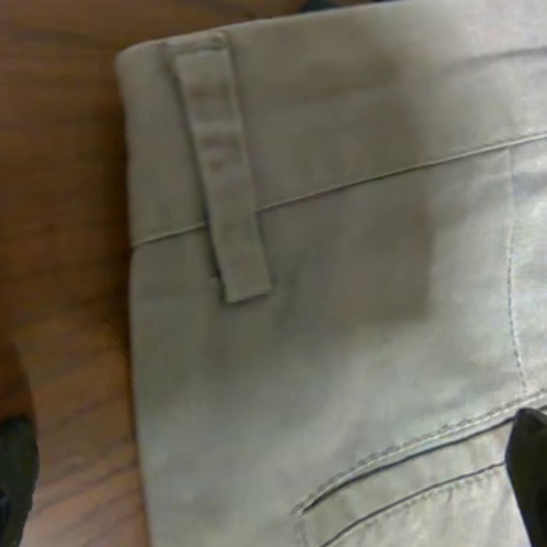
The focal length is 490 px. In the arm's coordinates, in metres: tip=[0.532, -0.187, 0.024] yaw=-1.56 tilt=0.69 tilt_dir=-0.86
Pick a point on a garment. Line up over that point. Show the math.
Garment: at (445, 175)
Where the gripper would land: (208, 417)
Gap right in the picture ≈ 0.065 m
Gap up in the picture ≈ 0.061 m
Picture right, in the arm's axes = (cos(yaw), sin(yaw)) = (cos(-1.56), sin(-1.56)) = (0.011, -1.000)
Picture up, in the arm's axes = (-sin(yaw), cos(yaw)) = (1.000, 0.011)
Move = gap right × picture right + gap up × picture up = 0.065 × (0.011, -1.000) + 0.061 × (1.000, 0.011) = (0.062, -0.064) m
New position = tip + move = (0.532, -0.187) + (0.062, -0.064) = (0.594, -0.251) m
Length of the move = √(0.062² + (-0.064)²) = 0.089 m
Lined up already (within 0.02 m)? 0.089 ≥ 0.02, so no
